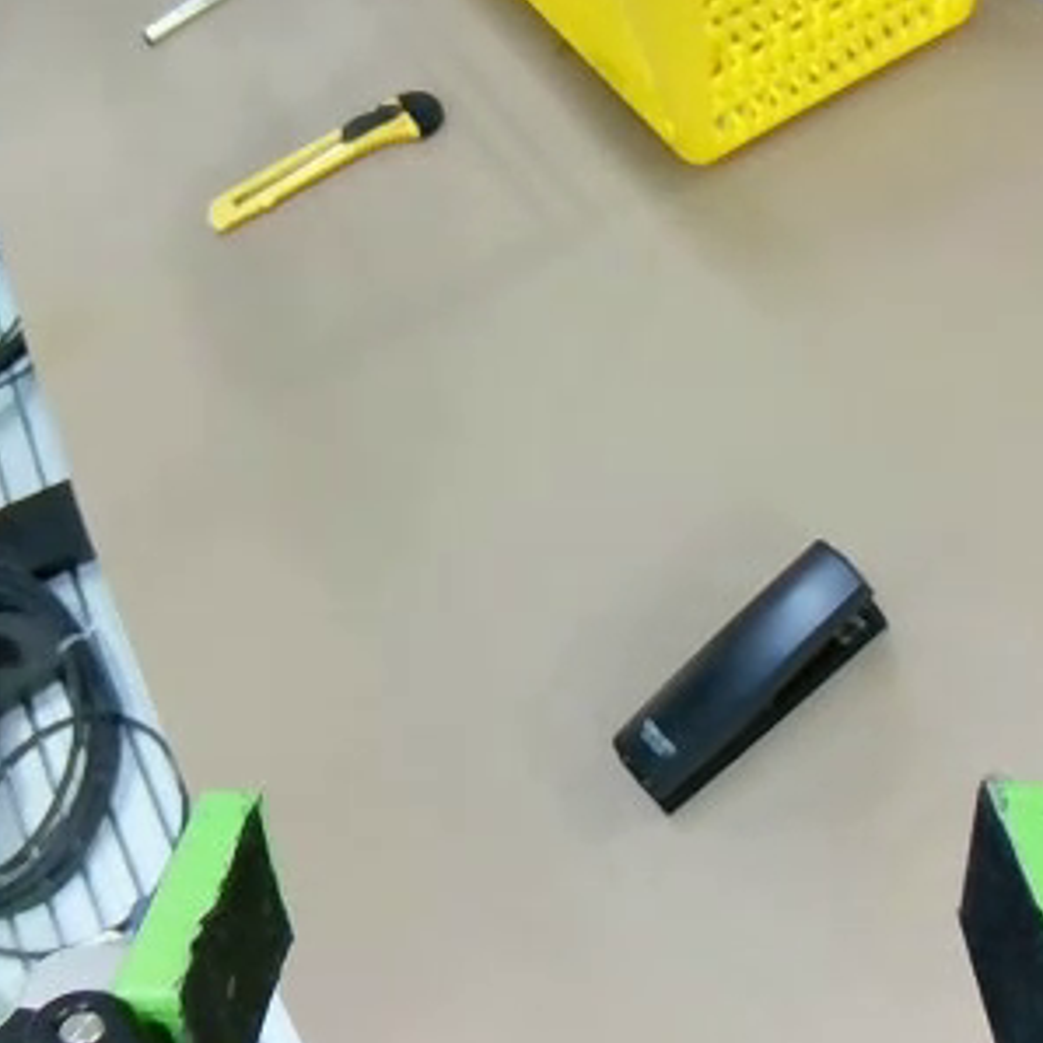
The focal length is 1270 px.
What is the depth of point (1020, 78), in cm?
64.3
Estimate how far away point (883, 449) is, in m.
0.550
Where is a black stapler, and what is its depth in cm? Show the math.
Pixel: (810, 617)
Edges: (633, 776), (859, 577)
Apparent size = sqrt((859 - 633)^2 + (776 - 577)^2) = 301 px
Actual size ≈ 11.2 cm
Depth = focal length * actual size / apparent size = 1270 * 11.2 / 301 = 47.3 cm
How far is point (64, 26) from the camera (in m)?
0.834
